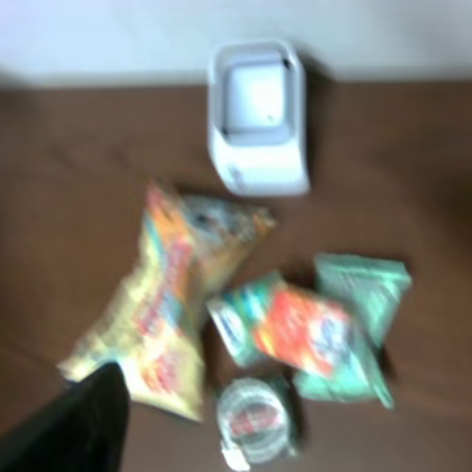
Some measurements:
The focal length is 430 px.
- How far forward is the yellow snack bag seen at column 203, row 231, measured from the fingertips along where the gripper points? I need it in centimeters.
- 27.0 cm
- In gripper-forward terms, how far away is the green packet seen at column 366, row 282 from the tips? I need it in centimeters.
- 24.8 cm
- For the green packet seen at column 366, row 282, what's the left/right correction for the gripper? I need it in centimeters.
- right 6.4 cm
